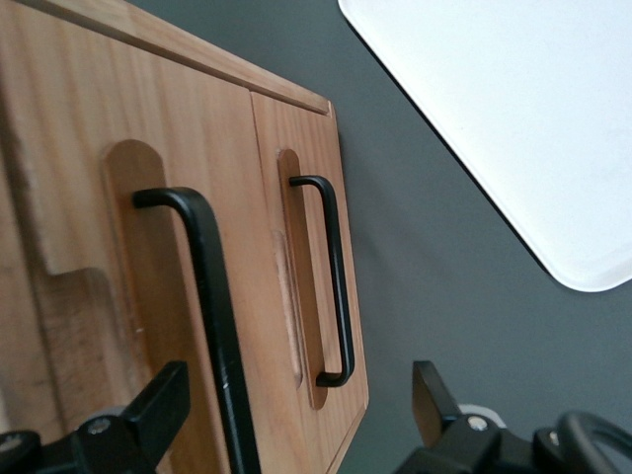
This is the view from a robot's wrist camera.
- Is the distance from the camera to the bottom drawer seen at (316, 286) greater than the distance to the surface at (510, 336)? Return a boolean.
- false
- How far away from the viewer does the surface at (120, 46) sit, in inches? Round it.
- The depth is 6 in.
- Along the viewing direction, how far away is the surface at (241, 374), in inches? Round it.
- 6 in.
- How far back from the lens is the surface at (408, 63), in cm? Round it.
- 36 cm, roughly.
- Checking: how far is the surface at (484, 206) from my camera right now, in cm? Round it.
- About 36 cm from the camera.
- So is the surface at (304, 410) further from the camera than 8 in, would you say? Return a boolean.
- true
